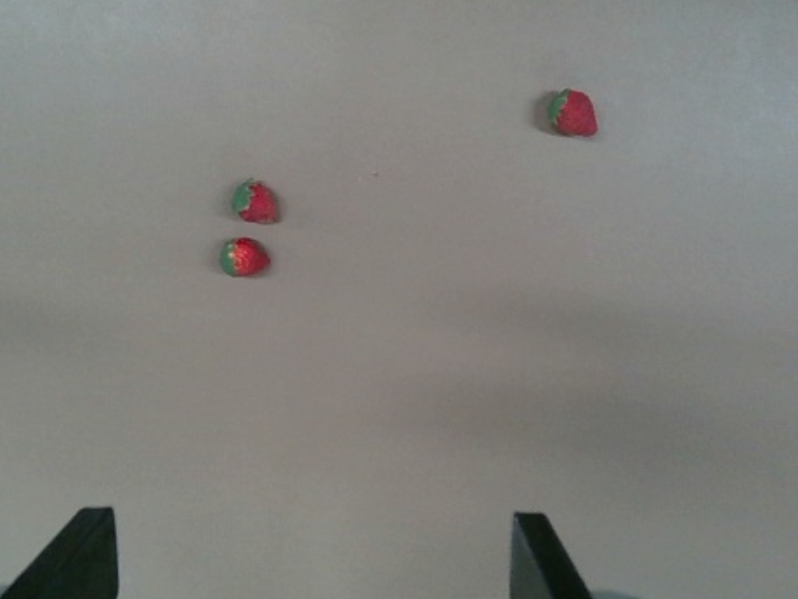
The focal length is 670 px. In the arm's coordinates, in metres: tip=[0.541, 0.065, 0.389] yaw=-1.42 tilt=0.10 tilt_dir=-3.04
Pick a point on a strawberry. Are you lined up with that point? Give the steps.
Strawberry: at (571, 110)
Spot straight below the gripper: (349, 251)
Gap right in the image ≈ 0.166 m
Gap up in the image ≈ 0.110 m
Image right, in the arm's axes = (cos(yaw), sin(yaw)) = (cos(-1.42), sin(-1.42)) = (0.150, -0.989)
Image up, in the arm's axes = (-sin(yaw), cos(yaw)) = (0.989, 0.150)
Move = gap right · image right + gap up · image up = 0.166 · (0.150, -0.989) + 0.110 · (0.989, 0.150) = (0.134, -0.148) m
New position = tip + move = (0.541, 0.065) + (0.134, -0.148) = (0.675, -0.083) m
Distance to move = √(0.134² + (-0.148)²) = 0.200 m
Lined up (within 0.02 m)? 0.200 ≥ 0.02, so no
